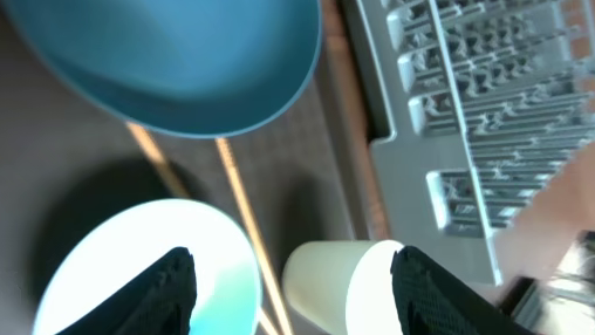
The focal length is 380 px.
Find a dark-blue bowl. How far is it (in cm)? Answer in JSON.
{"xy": [163, 8], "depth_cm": 26.7}
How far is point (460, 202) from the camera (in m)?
0.34
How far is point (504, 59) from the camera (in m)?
0.58
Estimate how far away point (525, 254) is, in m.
0.59
